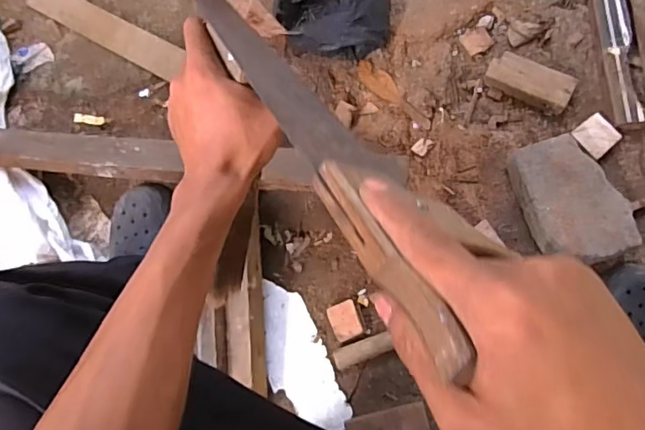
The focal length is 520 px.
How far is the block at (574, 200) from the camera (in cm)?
80.4
